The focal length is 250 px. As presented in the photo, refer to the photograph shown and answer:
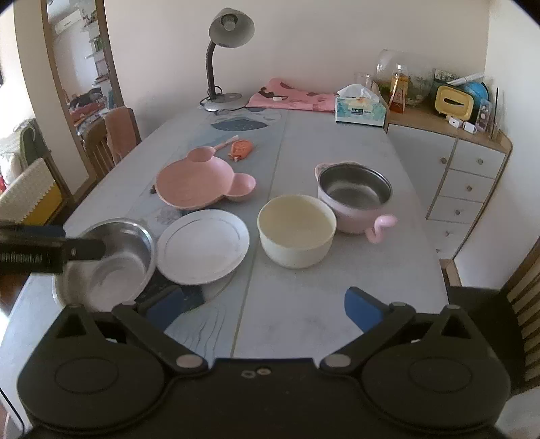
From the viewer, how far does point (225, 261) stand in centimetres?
37.4

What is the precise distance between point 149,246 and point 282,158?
1.210ft

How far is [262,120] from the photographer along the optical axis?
76.0 centimetres

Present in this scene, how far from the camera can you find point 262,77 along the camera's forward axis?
37.96 inches

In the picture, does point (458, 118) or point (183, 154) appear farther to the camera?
point (458, 118)

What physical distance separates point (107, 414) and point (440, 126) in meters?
1.027

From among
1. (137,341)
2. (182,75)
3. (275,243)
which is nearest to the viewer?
(137,341)

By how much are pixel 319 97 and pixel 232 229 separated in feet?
2.464

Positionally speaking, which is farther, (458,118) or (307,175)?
(458,118)

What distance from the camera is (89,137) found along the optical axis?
844 millimetres

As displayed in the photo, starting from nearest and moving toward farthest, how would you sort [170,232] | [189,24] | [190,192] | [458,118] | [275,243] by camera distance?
[275,243]
[170,232]
[190,192]
[458,118]
[189,24]

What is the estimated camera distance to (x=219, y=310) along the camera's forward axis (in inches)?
12.54

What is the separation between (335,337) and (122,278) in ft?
1.081

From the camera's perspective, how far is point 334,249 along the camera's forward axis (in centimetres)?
37.8

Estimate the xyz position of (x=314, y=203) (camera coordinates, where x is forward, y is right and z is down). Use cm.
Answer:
(37.3, 7.4, -4.0)

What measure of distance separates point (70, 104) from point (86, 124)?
94.2 cm

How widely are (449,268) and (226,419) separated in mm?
1501

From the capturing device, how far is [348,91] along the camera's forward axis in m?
0.675

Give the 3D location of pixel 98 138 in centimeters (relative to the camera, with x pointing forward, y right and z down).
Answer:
(90.8, -76.4, -41.7)

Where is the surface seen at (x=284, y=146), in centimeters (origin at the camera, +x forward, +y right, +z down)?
(61.9, 4.8, -21.3)

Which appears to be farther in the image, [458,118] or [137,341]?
[458,118]

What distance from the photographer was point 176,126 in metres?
0.787

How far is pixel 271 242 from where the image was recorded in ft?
1.060
